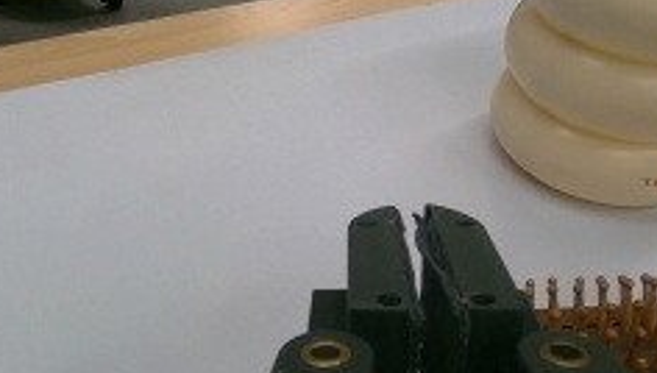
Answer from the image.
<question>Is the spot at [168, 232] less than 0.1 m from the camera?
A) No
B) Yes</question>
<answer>A)</answer>
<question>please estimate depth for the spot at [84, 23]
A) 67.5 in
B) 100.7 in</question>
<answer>A)</answer>
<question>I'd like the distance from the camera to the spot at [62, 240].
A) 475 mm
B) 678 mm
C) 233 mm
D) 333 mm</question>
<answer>C)</answer>
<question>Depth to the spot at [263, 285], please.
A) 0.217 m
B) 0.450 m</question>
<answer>A)</answer>
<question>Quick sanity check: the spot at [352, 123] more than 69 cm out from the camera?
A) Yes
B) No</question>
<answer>B)</answer>
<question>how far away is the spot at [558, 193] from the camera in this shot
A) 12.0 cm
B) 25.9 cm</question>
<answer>B)</answer>
